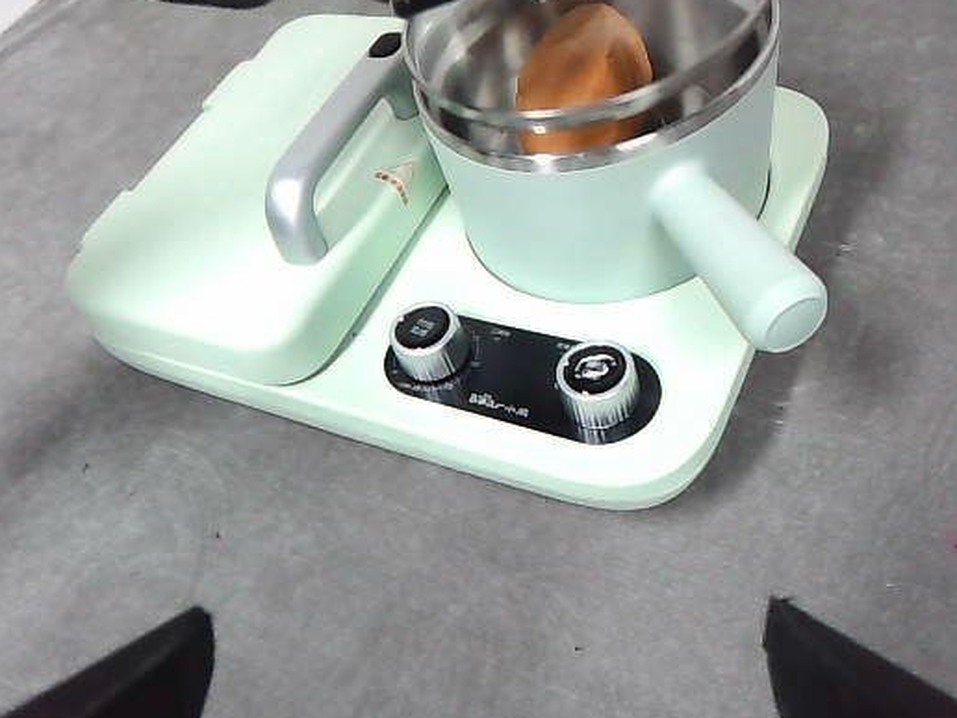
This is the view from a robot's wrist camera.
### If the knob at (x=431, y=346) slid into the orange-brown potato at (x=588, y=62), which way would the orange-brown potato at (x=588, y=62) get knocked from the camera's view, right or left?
right

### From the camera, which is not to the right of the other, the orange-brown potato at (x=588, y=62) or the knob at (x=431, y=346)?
the knob

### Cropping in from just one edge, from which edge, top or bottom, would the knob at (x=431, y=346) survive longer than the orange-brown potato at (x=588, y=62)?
top

